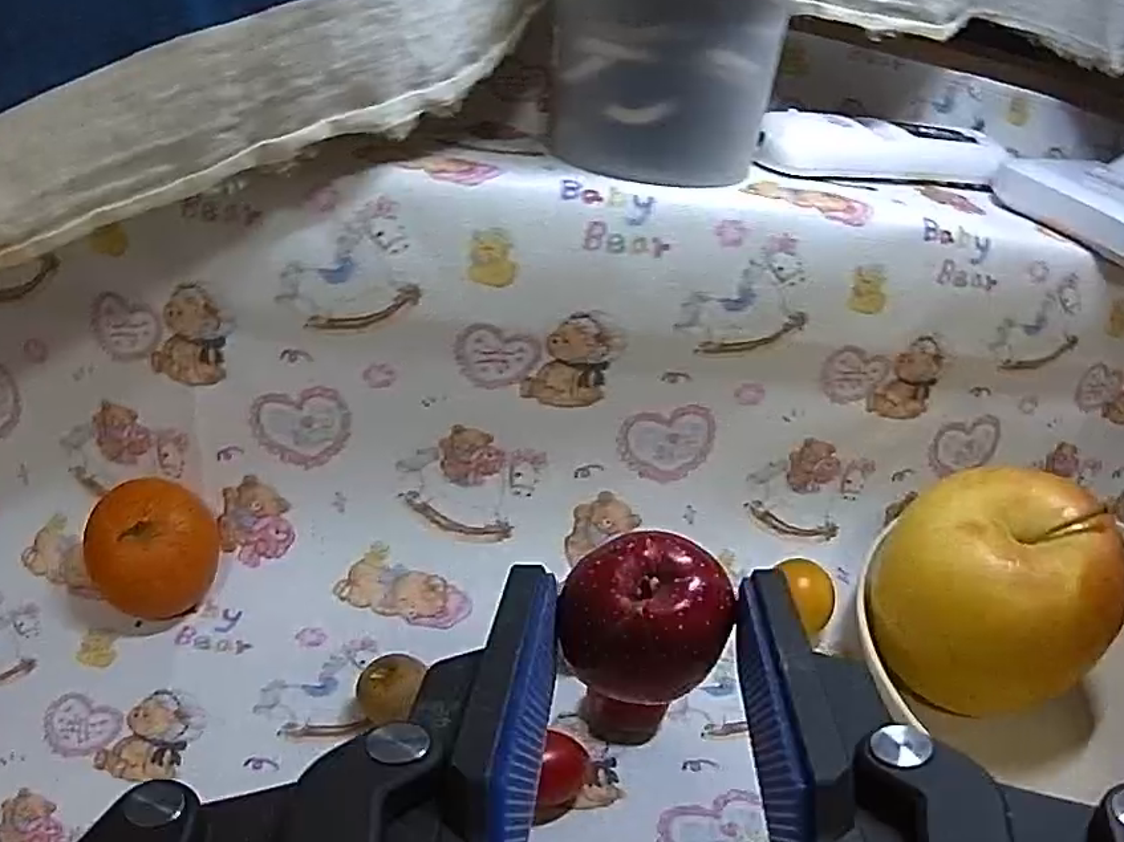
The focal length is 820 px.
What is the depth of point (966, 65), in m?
0.375
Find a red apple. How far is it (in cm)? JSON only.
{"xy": [646, 613], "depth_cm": 11.1}
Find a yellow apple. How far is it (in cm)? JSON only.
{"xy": [998, 606], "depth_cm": 21.2}
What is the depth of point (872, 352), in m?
0.290
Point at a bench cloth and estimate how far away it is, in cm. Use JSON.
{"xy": [405, 358], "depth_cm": 25.9}
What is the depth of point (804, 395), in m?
0.295
